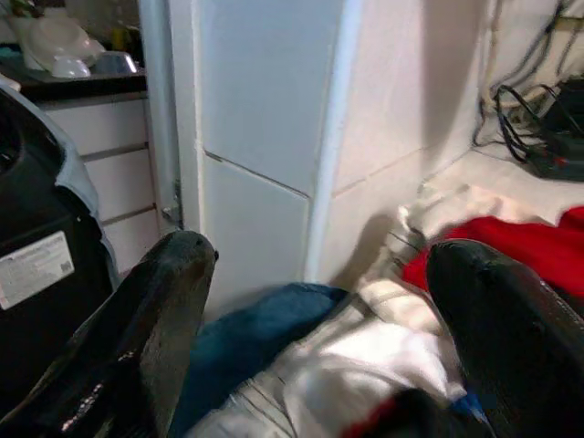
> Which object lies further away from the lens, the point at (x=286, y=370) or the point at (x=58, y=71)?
the point at (x=58, y=71)
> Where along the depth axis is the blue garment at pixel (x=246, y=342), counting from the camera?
24.6 centimeters
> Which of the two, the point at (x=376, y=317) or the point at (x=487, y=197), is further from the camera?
the point at (x=487, y=197)
